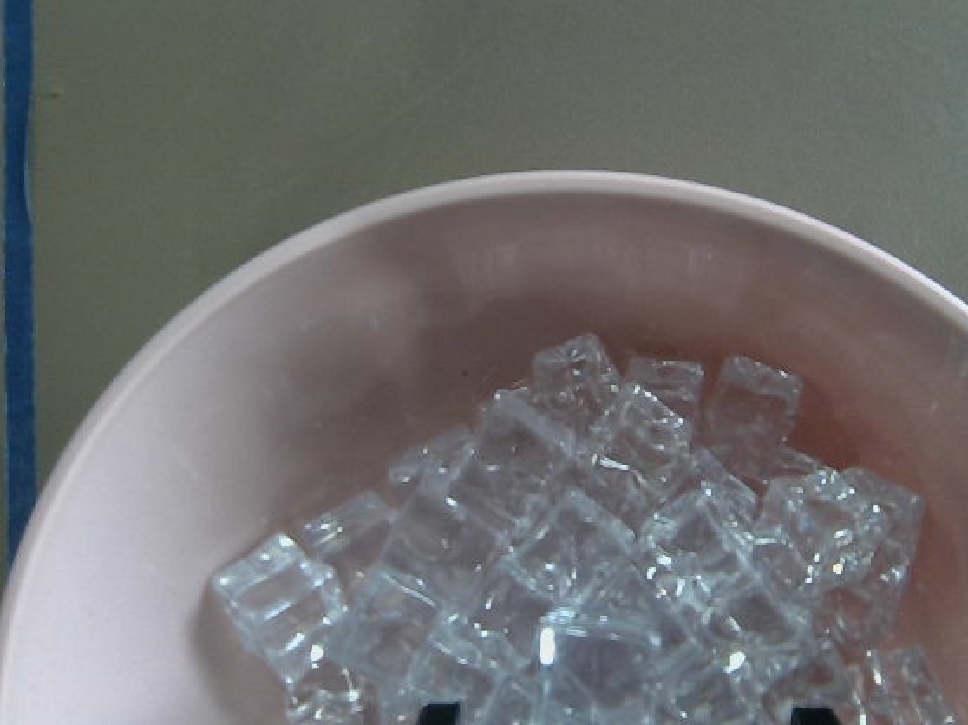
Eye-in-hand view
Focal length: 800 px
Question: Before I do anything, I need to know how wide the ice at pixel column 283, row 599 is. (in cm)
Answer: 2.7 cm.

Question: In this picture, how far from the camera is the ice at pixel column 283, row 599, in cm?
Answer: 18.8 cm.

